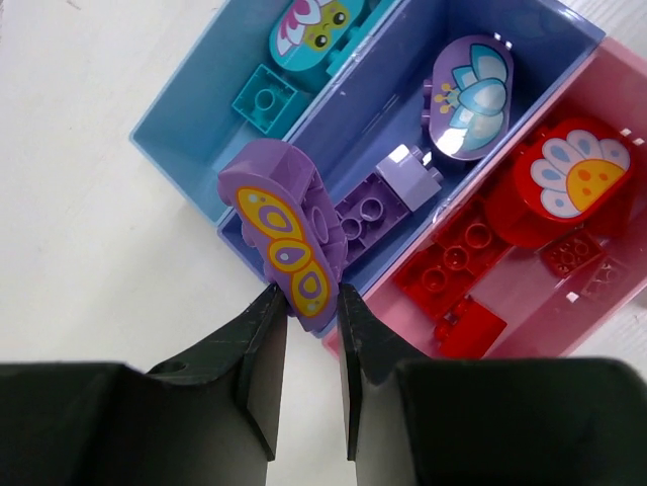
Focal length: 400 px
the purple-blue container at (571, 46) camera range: 157 millimetres
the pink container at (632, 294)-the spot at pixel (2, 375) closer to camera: The spot at pixel (2, 375)
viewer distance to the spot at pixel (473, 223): 208 millimetres
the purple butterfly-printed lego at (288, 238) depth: 120 millimetres
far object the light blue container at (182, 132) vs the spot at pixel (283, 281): The light blue container at (182, 132)
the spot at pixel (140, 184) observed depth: 295 millimetres
